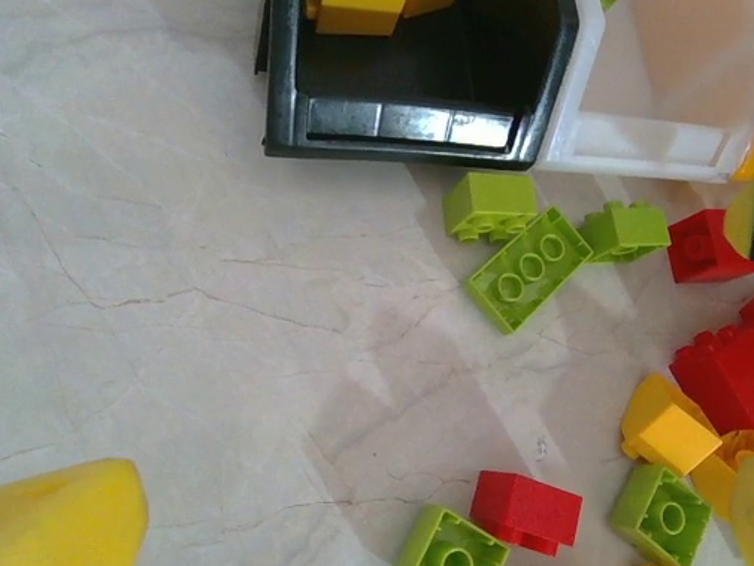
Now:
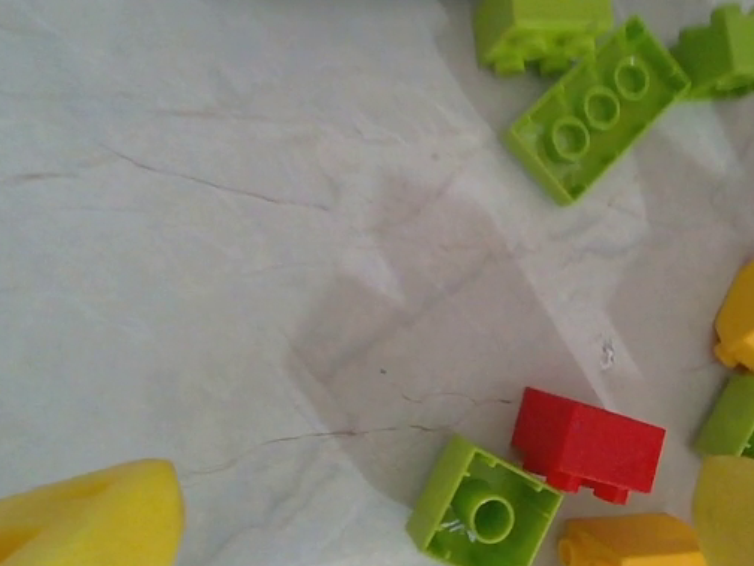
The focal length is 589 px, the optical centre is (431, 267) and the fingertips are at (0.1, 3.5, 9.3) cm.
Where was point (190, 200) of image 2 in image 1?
[241, 322]
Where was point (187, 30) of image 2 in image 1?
[249, 206]
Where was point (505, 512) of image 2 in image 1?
[467, 562]
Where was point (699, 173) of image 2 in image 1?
[604, 314]
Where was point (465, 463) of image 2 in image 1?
[437, 520]
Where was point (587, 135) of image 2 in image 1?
[522, 284]
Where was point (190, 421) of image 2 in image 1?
[230, 488]
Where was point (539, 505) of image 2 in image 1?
[492, 557]
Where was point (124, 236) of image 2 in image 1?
[193, 346]
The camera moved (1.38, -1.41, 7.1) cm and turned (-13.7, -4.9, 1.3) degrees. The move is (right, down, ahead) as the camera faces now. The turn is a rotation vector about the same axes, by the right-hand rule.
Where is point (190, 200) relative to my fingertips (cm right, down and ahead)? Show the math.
Same point in image 1: (241, 322)
Lens distortion: small
With the camera's turn undone = (241, 322) rotated by (13.7, 4.9, -1.3) degrees = (294, 184)
Parallax in x = 294 - 190 = 104 px
Pixels from centre = 294 - 431 = -137 px
Depth = (focal length * move right - pixels from centre * move ahead) / parallax = (589 * 1.38 - (-137) * 7.1) / 104 = (812.82 - (-972.7)) / 104 = 1785.52 / 104 = 17.2 cm
Right of the camera = (x - centre x) * depth / focal length = (190 - 431) * 17.2 / 589 = -7.0 cm
Down from the camera = (y - centre y) * depth / focal length = (200 - 267) * 17.2 / 589 = -2.0 cm
Offset = (right, down, depth) - fingertips = (-7.0, -2.0, 17.2) - (0.1, 3.5, 9.3) = (-7.1, -5.5, 7.9) cm
Between the fingers? no
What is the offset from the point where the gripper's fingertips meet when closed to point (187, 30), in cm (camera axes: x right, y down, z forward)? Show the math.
Same point in image 1: (249, 206)
Lens distortion: small
With the camera's turn undone = (249, 206) rotated by (13.7, 4.9, -1.3) degrees = (292, 64)
Parallax in x = 292 - 187 = 105 px
Pixels from centre = 292 - 431 = -139 px
Depth = (focal length * move right - pixels from centre * move ahead) / parallax = (589 * 1.38 - (-139) * 7.1) / 105 = (812.82 - (-986.9)) / 105 = 1799.72 / 105 = 17.1 cm
Right of the camera ≈ -7.2 cm
Down from the camera ≈ -7.0 cm
Offset = (right, down, depth) - fingertips = (-7.2, -7.0, 17.1) - (0.1, 3.5, 9.3) = (-7.3, -10.5, 7.8) cm
Between the fingers? no
